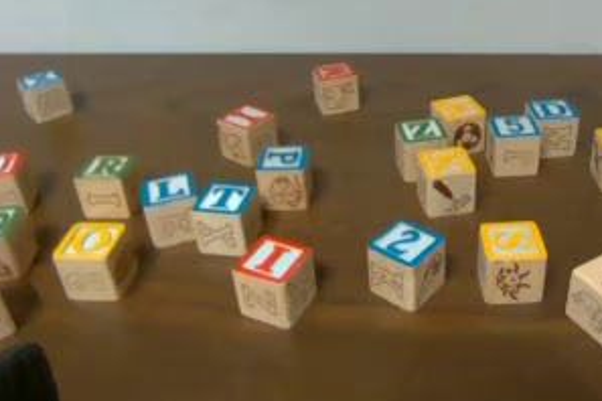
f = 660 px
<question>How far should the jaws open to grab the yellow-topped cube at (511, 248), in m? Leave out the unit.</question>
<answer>0.033</answer>
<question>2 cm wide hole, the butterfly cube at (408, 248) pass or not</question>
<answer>No.</answer>
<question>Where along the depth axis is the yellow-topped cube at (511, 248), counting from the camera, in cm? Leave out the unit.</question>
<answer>32.6</answer>
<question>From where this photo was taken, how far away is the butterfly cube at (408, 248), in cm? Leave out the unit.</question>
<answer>32.9</answer>
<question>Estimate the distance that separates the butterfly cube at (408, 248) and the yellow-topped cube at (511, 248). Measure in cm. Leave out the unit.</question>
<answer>5.1</answer>
